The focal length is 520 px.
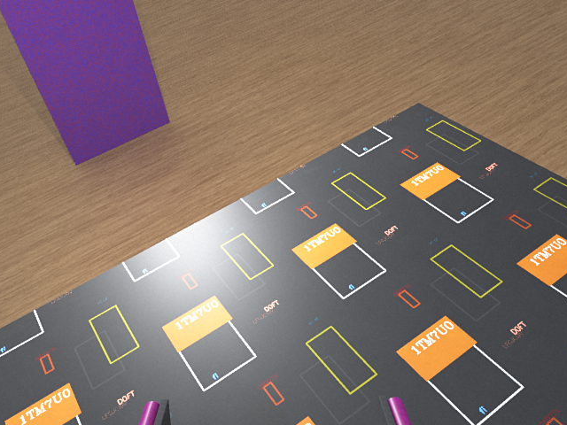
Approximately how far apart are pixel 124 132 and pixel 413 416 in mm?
2110

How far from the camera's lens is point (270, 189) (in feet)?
2.31

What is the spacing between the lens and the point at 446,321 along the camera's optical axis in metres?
0.53

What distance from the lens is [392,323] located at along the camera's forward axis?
53.5 centimetres

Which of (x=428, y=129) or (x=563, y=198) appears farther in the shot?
(x=428, y=129)

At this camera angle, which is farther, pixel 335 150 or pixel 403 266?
pixel 335 150

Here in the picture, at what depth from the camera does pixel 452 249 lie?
59.7 centimetres

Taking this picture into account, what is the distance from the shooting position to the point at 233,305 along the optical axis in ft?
1.87

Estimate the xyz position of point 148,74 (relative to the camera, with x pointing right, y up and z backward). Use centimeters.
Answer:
(-58.9, 60.1, -224.6)

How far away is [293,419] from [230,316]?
0.13m

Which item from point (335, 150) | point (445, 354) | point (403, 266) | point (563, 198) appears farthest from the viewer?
point (335, 150)

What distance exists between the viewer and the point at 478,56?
2560 millimetres

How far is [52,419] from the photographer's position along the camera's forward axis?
495 mm

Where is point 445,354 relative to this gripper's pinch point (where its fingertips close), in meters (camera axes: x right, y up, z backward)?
(0.157, -0.072, -0.342)

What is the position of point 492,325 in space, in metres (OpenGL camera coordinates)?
(0.205, -0.111, -0.523)

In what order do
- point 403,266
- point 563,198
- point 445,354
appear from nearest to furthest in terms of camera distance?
1. point 445,354
2. point 403,266
3. point 563,198

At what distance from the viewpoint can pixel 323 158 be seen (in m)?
0.74

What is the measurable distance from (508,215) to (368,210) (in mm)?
161

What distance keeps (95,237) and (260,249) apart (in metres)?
1.47

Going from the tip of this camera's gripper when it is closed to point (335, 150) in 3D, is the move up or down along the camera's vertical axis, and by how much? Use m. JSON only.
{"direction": "up", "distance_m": 0.151}

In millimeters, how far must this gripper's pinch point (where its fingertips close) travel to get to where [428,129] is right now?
660

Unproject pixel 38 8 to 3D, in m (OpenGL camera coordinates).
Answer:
(-0.891, 0.743, -1.853)

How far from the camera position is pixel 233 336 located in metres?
0.54

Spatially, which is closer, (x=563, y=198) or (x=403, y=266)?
(x=403, y=266)

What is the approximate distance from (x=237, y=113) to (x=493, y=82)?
1161 mm

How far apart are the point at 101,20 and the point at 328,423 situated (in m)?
1.96

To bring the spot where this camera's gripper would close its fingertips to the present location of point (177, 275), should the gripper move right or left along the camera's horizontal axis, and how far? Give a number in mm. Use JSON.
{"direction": "left", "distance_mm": 122}
